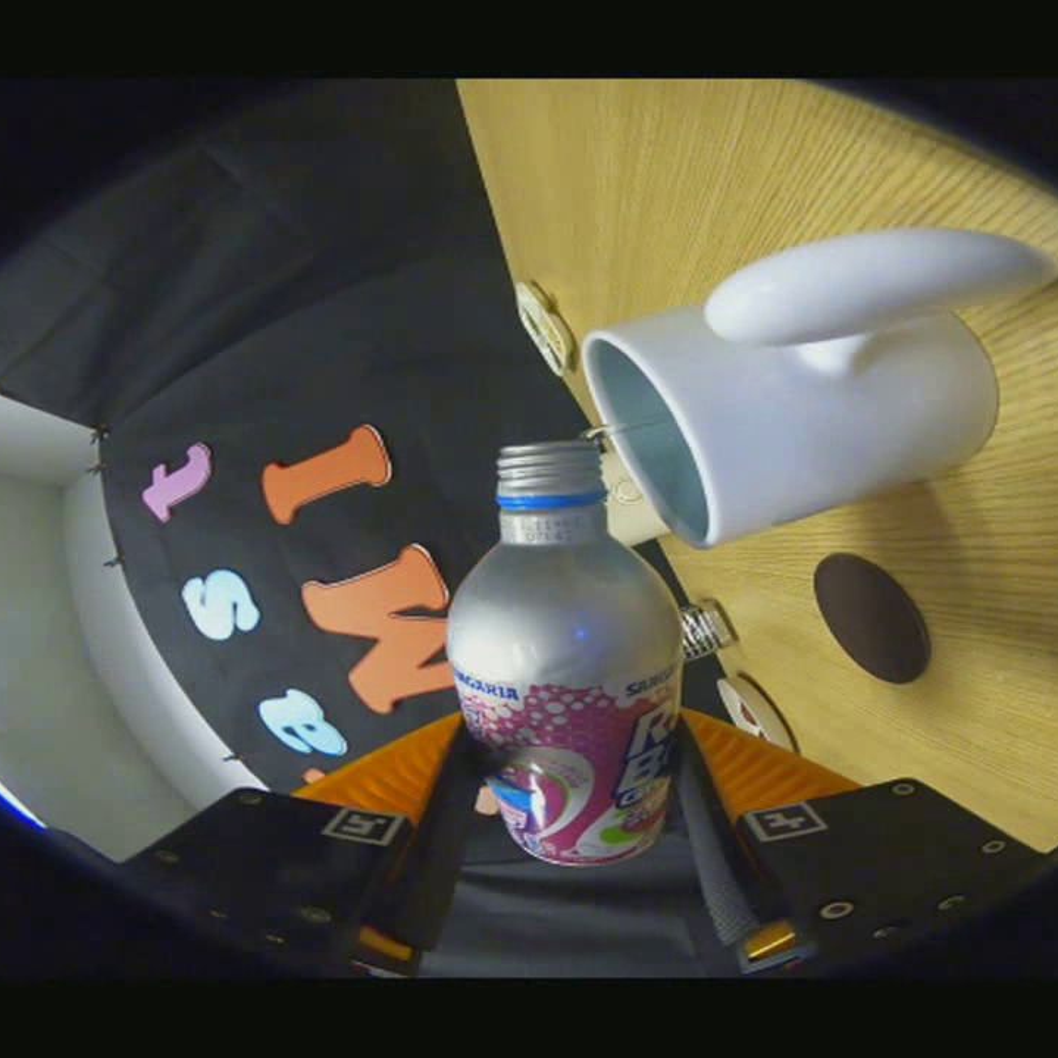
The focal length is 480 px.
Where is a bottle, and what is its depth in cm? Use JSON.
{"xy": [565, 648], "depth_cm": 10.0}
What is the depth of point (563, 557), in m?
0.108
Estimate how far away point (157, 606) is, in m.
0.749
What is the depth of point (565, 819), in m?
0.113
